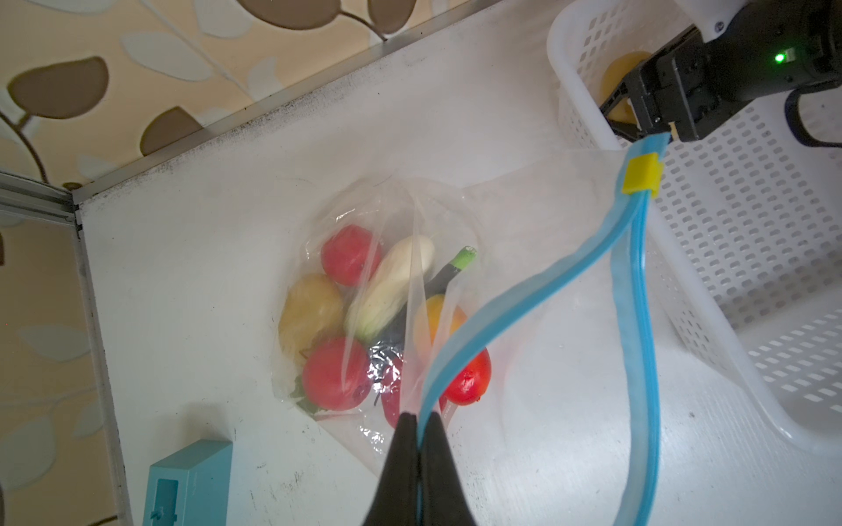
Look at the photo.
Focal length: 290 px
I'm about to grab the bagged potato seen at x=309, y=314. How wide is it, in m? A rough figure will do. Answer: 0.08 m
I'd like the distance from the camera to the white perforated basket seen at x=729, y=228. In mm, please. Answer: 298 mm
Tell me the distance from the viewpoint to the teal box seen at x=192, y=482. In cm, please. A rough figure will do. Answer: 28 cm
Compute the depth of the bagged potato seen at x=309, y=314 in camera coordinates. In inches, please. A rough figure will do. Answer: 11 in
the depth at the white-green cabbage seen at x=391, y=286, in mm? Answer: 278 mm
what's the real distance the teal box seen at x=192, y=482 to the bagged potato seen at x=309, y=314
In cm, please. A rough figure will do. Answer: 19 cm
